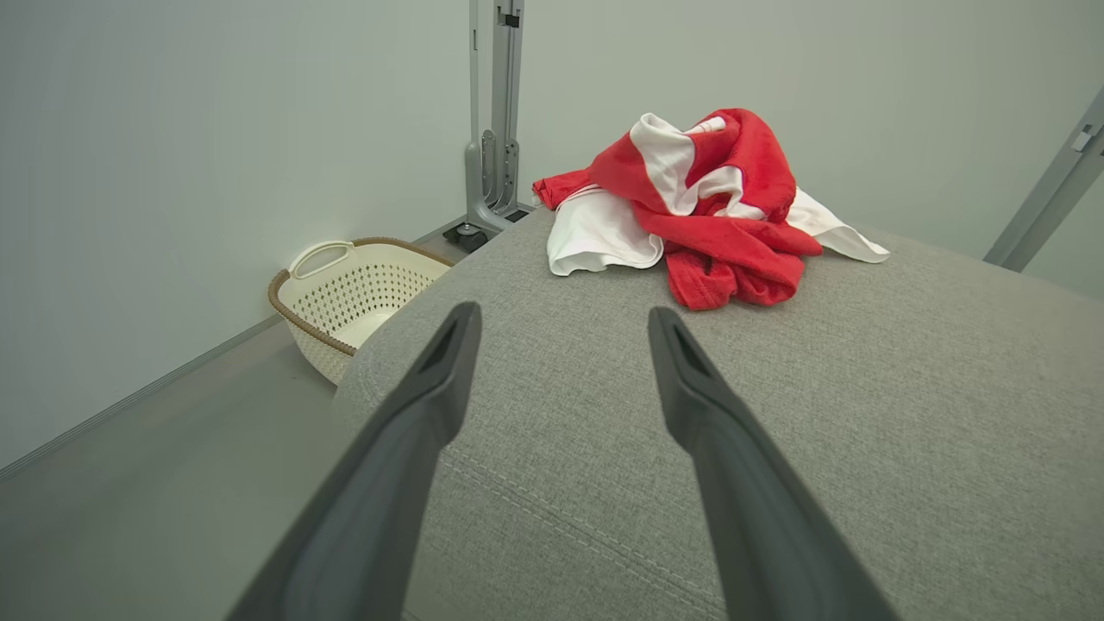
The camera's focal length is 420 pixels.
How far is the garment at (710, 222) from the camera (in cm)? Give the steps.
Real size ≈ 13.3 cm
Edges: (705, 119), (715, 307)
Apparent size = √((715 − 705)² + (307 − 119)²) = 188 px
Distance from the camera = focal length × real size ÷ apparent size = 420 × 13.3 ÷ 188 = 29.7 cm
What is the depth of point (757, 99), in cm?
71.0
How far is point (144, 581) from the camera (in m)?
0.388
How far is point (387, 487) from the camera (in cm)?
6.4
